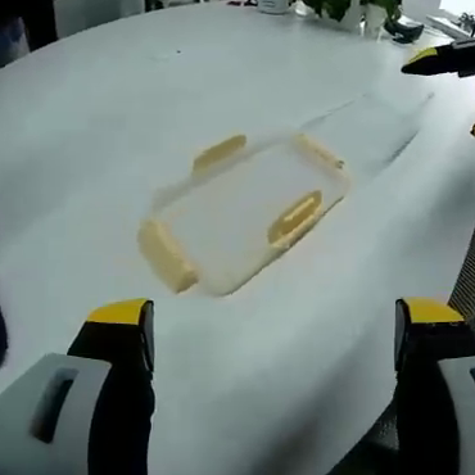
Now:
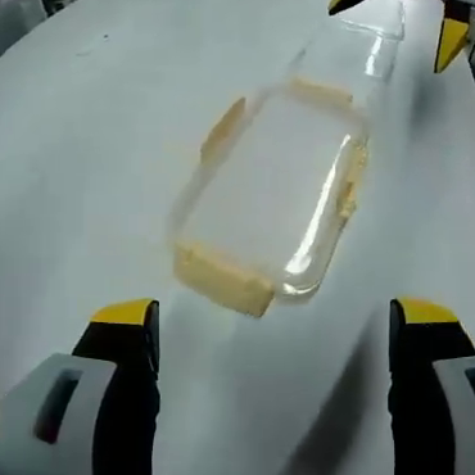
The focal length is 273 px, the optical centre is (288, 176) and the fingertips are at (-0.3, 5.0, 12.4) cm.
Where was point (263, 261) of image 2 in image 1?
[202, 259]
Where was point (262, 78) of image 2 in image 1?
[281, 126]
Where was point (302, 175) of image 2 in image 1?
[259, 209]
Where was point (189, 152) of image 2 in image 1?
[191, 163]
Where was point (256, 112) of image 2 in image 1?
[257, 151]
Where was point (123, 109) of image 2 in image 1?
[163, 115]
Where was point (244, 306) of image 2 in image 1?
[170, 280]
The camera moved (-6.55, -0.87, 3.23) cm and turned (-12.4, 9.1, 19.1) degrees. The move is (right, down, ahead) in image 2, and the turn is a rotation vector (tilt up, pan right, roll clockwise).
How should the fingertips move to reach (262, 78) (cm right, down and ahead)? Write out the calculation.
Match in image 1: (281, 126)
Lens distortion: small
With the camera's turn undone = (281, 126) rotated by (12.4, -9.1, -19.1) degrees = (208, 74)
Disparity in x = 208 - 262 = -54 px
Pixels from centre = 208 - 288 = -80 px
Depth = (focal length * move right - pixels from centre * move ahead) / disparity = (273 * (-6.55) - (-80) * 3.23) / (-54) = (-1788.15 - (-258.4)) / (-54) = -1529.75 / (-54) = 28.3 cm
Right of the camera ≈ -2.9 cm
Down from the camera ≈ -10.6 cm
Offset = (right, down, depth) - fingertips = (-2.9, -10.6, 28.3) - (-0.3, 5.0, 12.4) = (-2.6, -15.6, 15.9) cm
Is that point where the fingertips would close? no
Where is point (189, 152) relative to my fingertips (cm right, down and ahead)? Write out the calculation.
Match in image 1: (191, 163)
Lens distortion: small
With the camera's turn undone = (191, 163) rotated by (12.4, -9.1, -19.1) degrees = (128, 144)
Disparity in x = 128 - 189 = -61 px
Pixels from centre = 128 - 288 = -160 px
Depth = (focal length * move right - pixels from centre * move ahead) / disparity = (273 * (-6.55) - (-160) * 3.23) / (-61) = (-1788.15 - (-516.8)) / (-61) = -1271.35 / (-61) = 20.8 cm
Right of the camera ≈ -8.0 cm
Down from the camera ≈ -1.9 cm
Offset = (right, down, depth) - fingertips = (-8.0, -1.9, 20.8) - (-0.3, 5.0, 12.4) = (-7.7, -6.9, 8.4) cm
Is that point where the fingertips would close? no
